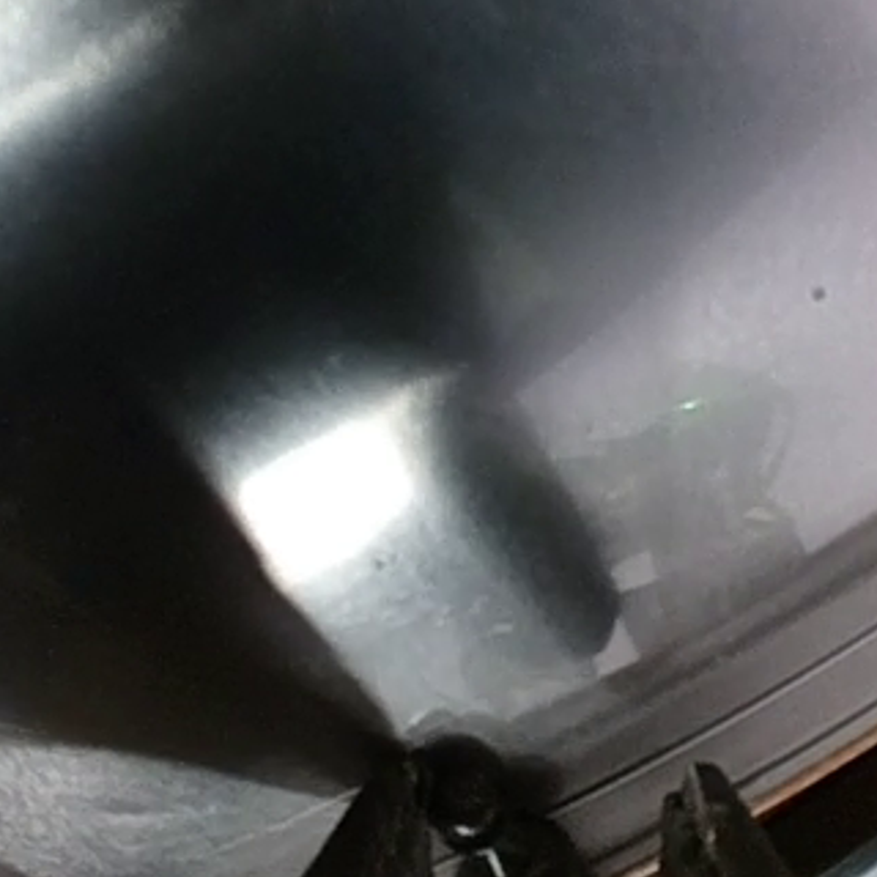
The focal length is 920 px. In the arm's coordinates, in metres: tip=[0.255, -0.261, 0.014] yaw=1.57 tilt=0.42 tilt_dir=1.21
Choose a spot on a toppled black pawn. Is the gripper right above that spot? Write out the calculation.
Toppled black pawn: at (522, 875)
Where the gripper would land: (523, 756)
Gap right in the picture ≈ -0.004 m
Gap up in the picture ≈ -0.016 m
Picture right, in the arm's axes = (cos(yaw), sin(yaw)) = (cos(1.57), sin(1.57)) = (0.001, 1.000)
Picture up, in the arm's axes = (-sin(yaw), cos(yaw)) = (-1.000, 0.001)
Move = gap right * picture right + gap up * picture up = -0.004 * (0.001, 1.000) + (-0.016) * (-1.000, 0.001) = (0.016, -0.004) m
Target = tip + move = (0.255, -0.261) + (0.016, -0.004) = (0.271, -0.265) m
Length of the move = sqrt(0.016^2 + (-0.004)^2) = 0.016 m
Lined up (within 0.02 m)? 0.016 < 0.02, so yes
